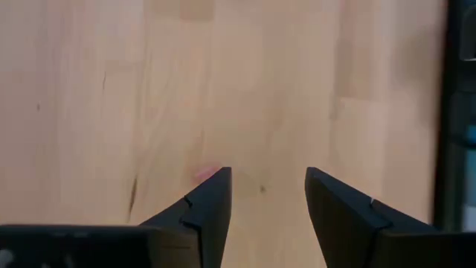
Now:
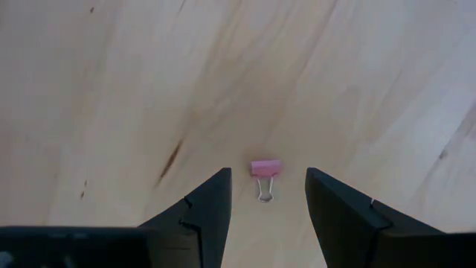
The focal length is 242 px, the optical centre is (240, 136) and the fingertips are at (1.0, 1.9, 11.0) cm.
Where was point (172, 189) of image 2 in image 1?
[144, 213]
